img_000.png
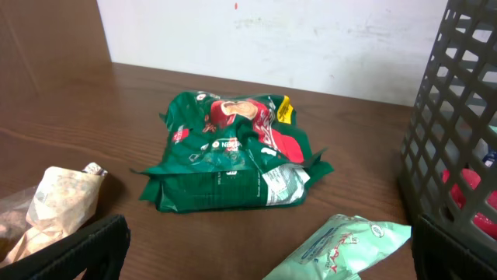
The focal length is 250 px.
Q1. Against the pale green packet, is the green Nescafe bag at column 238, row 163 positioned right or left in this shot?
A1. left

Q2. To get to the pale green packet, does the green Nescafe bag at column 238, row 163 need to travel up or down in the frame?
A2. down

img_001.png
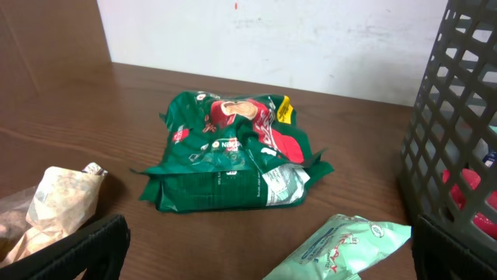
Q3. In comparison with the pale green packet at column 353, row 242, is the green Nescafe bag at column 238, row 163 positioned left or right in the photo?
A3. left

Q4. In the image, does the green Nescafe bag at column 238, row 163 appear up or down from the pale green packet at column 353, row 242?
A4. up

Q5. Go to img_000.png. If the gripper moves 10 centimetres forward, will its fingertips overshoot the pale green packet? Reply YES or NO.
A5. YES

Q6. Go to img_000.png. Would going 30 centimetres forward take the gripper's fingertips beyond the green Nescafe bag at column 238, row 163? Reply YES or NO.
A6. YES

